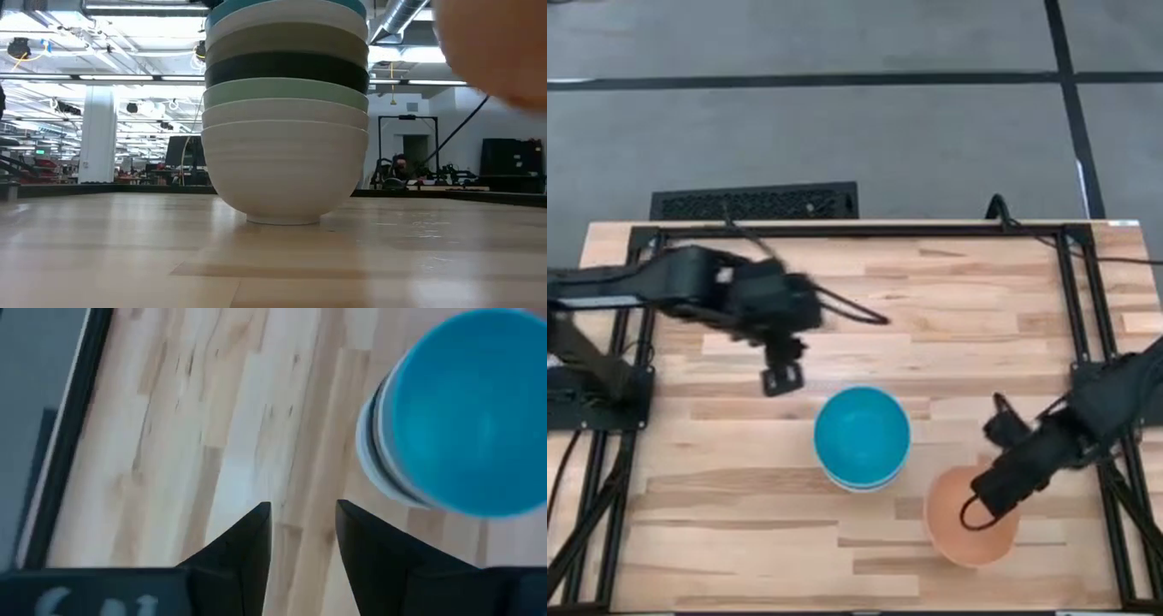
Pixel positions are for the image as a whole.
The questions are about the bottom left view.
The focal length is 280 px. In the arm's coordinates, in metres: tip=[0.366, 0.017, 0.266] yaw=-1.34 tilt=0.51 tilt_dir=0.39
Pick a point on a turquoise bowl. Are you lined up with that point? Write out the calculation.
Turquoise bowl: at (470, 409)
Where the gripper would land: (301, 508)
Offset right in the image ≈ 0.129 m
Offset up in the image ≈ 0.074 m
Image right, in the arm's axes = (cos(yaw), sin(yaw)) = (cos(-1.34), sin(-1.34)) = (0.229, -0.973)
Image up, in the arm's axes = (-sin(yaw), cos(yaw)) = (0.973, 0.229)
Move = offset right × image right + offset up × image up = 0.129 × (0.229, -0.973) + 0.074 × (0.973, 0.229) = (0.102, -0.109) m
Target = tip + move = (0.366, 0.017) + (0.102, -0.109) = (0.468, -0.092) m
Length of the move = √(0.102² + (-0.109)²) = 0.149 m
Lined up (within 0.02 m)? 0.149 ≥ 0.02, so no
